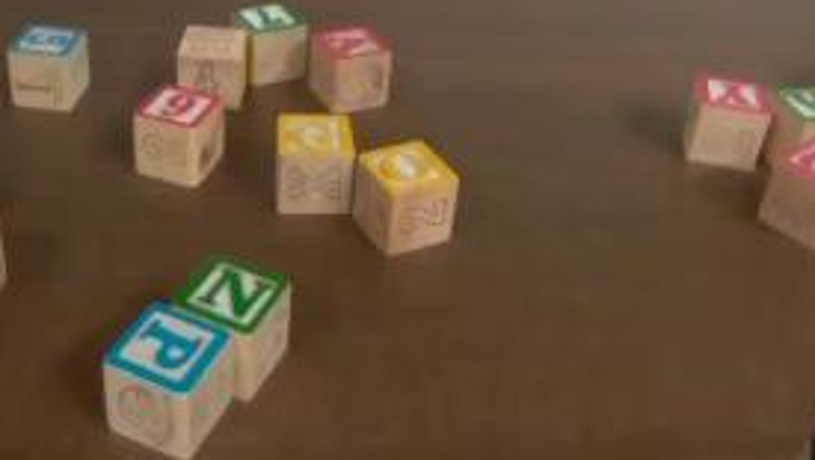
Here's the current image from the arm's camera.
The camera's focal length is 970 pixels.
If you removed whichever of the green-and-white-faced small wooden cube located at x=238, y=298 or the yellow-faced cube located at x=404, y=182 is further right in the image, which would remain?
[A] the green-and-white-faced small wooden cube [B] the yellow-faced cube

A

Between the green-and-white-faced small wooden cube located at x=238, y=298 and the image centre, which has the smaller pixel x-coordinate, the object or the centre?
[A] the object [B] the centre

A

